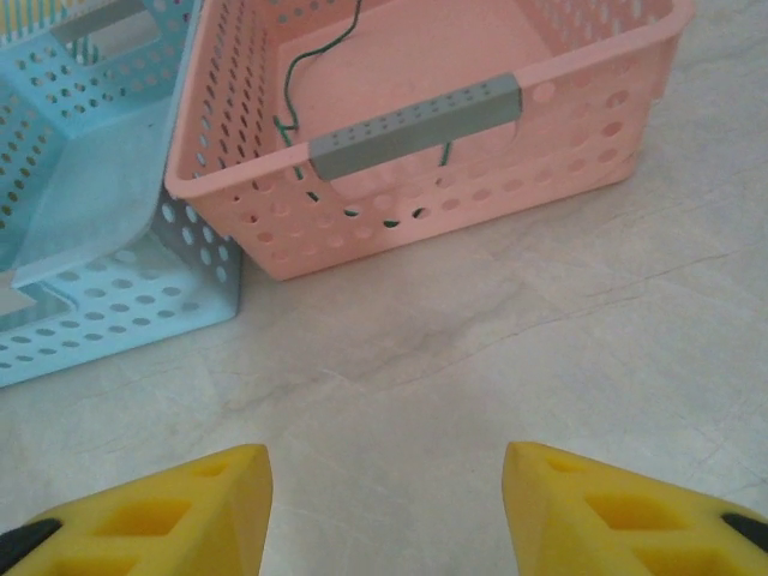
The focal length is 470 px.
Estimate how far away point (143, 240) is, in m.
0.19
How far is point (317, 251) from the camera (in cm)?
23.7
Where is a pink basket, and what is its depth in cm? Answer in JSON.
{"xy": [430, 72], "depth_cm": 32.0}
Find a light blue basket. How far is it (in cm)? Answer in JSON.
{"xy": [113, 267], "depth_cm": 19.9}
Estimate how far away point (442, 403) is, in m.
0.20
